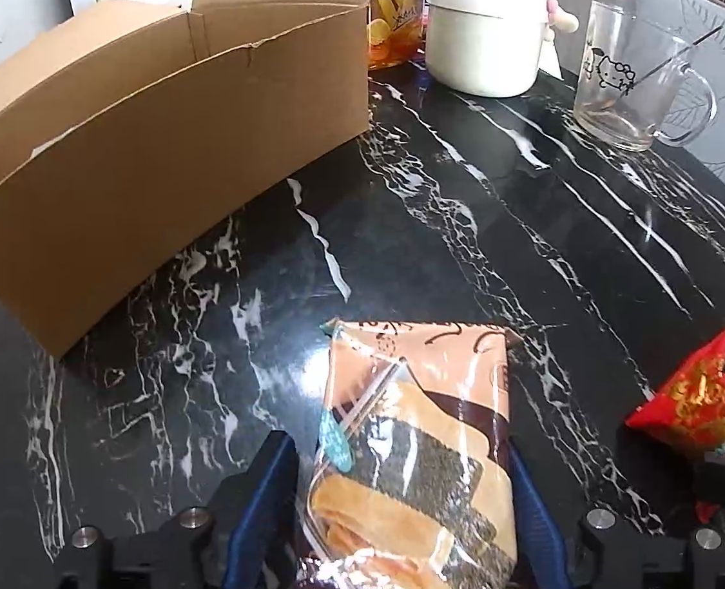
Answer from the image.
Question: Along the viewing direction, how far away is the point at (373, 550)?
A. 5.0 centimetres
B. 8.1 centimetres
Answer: B

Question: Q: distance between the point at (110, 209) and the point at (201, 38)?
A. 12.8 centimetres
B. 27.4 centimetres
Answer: B

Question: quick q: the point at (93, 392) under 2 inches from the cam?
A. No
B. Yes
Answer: A

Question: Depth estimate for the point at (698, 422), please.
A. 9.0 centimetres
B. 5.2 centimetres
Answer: A

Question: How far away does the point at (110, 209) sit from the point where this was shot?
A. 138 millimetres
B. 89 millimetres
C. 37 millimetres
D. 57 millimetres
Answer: A

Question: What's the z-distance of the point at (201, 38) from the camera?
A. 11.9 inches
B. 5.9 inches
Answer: A

